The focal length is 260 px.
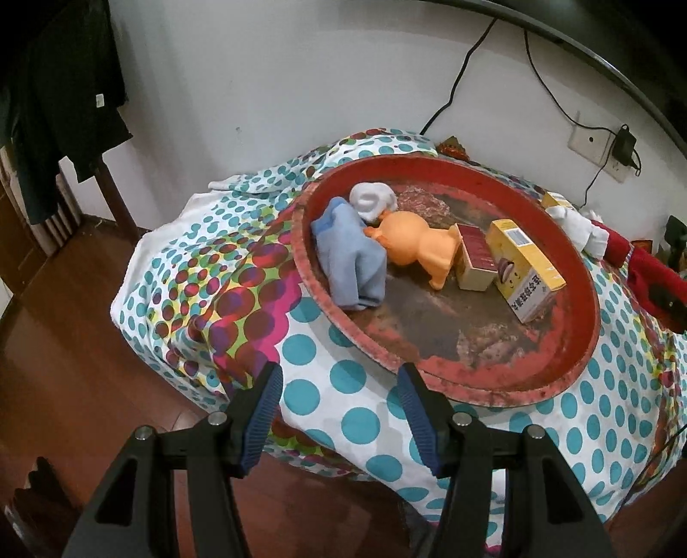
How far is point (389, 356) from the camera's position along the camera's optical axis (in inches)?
5.60

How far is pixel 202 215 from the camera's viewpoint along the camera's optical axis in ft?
1.749

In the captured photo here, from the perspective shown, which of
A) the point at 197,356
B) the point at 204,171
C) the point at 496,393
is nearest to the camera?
the point at 496,393

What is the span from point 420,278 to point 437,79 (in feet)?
1.323

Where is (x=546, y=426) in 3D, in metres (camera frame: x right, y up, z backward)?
(0.164, -0.104, -0.141)

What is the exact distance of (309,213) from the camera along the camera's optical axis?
0.778 ft

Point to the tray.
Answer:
[571,373]

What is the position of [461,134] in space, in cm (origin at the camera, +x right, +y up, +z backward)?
(23.4, 31.1, -39.7)

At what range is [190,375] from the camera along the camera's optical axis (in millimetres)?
319

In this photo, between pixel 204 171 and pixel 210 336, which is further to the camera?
pixel 204 171

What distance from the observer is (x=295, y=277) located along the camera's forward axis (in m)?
0.226

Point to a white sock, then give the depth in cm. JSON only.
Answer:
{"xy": [371, 201], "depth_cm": 24.1}

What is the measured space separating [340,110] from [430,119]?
0.182 metres

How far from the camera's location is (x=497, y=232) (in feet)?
0.675

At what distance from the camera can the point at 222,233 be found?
453mm

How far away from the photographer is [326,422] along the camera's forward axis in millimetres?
155

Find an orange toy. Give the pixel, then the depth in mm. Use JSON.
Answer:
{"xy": [414, 247], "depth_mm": 206}

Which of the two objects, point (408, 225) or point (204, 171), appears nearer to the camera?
point (408, 225)

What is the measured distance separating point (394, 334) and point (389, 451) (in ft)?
0.283

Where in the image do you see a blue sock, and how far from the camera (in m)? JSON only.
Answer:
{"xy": [352, 266], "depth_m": 0.178}

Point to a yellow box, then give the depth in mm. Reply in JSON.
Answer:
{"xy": [523, 268], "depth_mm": 185}

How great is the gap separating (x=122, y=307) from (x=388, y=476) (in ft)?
1.609

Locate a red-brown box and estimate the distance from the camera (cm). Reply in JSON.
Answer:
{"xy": [474, 257], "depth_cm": 20.7}
